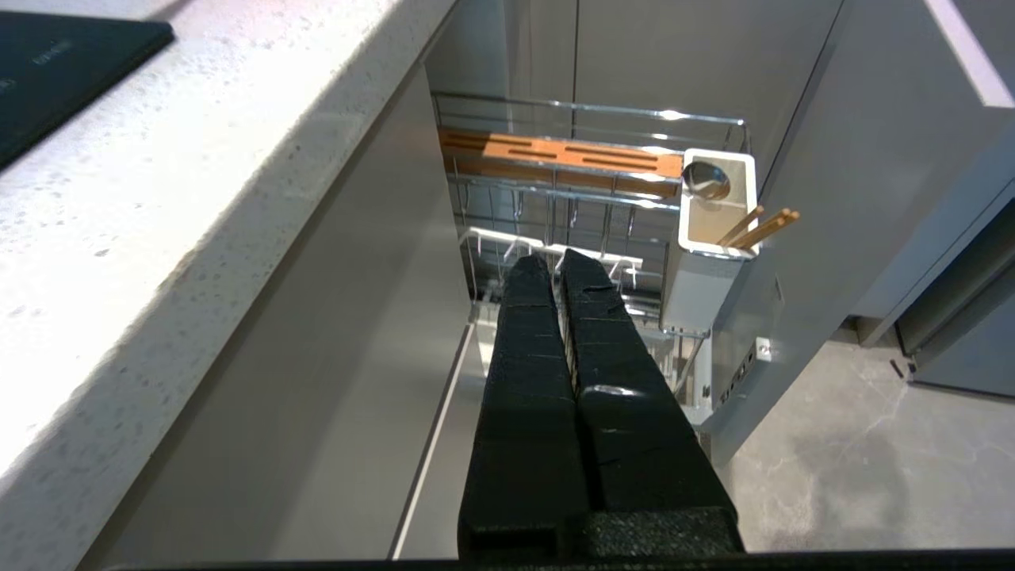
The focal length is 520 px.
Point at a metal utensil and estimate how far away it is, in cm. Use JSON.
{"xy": [706, 181], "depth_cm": 55.6}
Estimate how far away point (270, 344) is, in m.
0.245
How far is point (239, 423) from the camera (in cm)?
23.0
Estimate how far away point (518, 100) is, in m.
0.700
